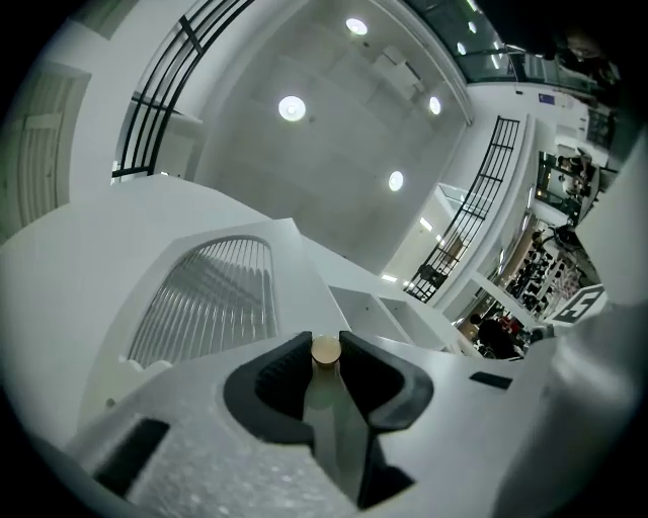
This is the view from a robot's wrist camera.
(1) What depth does the camera see the spot at 410,193 at?
Solution: That's 4.97 metres.
(2) What depth does the camera see the spot at 324,222 at?
Solution: That's 5.09 metres.
(3) What depth does the camera see the spot at 350,157 at?
Solution: That's 4.08 metres.
(4) What depth does the camera see the spot at 193,160 at?
Solution: That's 2.14 metres.
